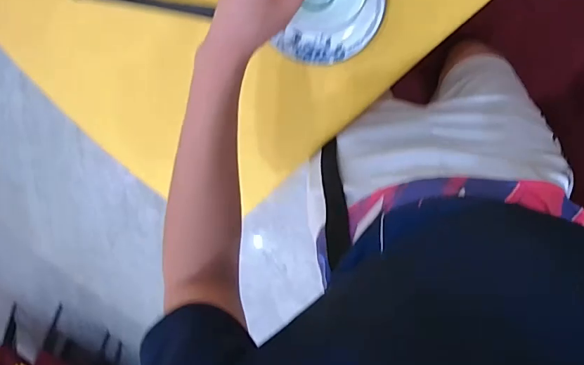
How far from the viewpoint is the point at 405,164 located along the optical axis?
1.814 ft

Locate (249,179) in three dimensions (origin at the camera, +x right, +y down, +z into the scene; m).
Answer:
(-0.070, -0.004, 0.710)

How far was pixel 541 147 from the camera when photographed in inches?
21.46

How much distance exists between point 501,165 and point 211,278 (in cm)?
38.5

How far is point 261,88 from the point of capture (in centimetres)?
59.2

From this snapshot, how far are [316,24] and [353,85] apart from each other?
0.334 feet

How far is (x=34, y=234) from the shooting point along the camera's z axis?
6.335 feet

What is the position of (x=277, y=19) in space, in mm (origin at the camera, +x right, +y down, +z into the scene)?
(-17, -139, 355)

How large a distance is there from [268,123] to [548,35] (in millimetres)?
597

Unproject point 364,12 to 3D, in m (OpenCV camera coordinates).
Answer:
(0.082, -0.204, 0.487)

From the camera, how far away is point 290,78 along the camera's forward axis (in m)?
0.574

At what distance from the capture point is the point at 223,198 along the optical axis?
412 millimetres

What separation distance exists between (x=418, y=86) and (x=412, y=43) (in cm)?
28.5

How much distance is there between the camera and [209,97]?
1.239ft

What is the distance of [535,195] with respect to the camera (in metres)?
0.451

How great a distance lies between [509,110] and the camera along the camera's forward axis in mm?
589
